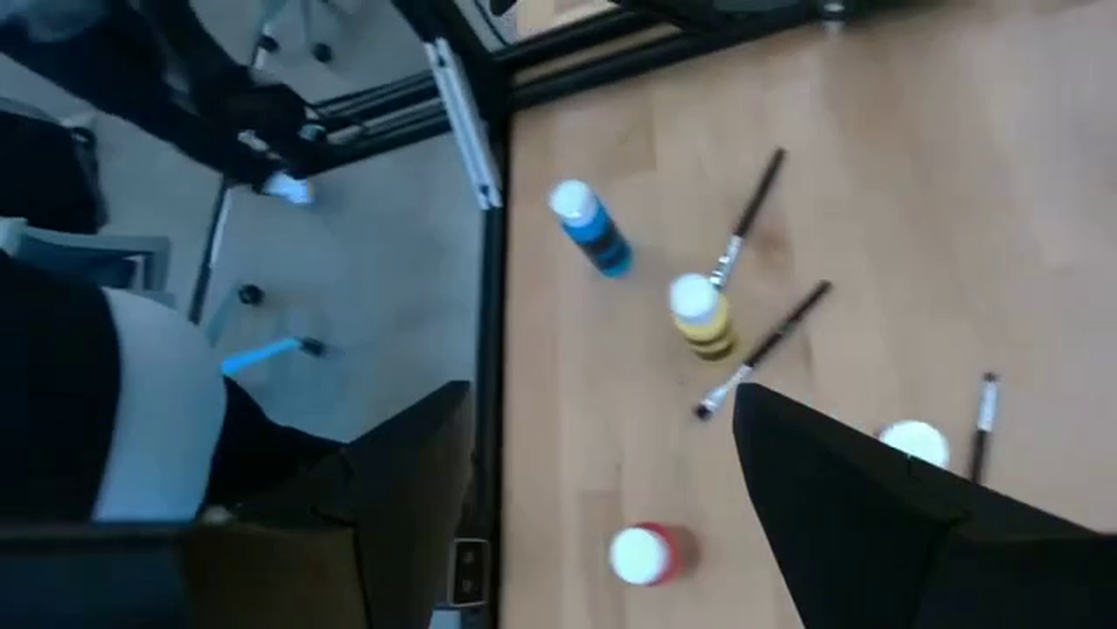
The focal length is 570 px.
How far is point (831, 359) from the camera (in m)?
0.381
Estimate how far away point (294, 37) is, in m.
2.401
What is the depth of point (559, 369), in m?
0.460
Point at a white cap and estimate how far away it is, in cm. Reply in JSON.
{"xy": [637, 549], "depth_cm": 29.4}
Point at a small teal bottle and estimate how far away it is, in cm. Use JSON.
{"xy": [576, 203], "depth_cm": 38.4}
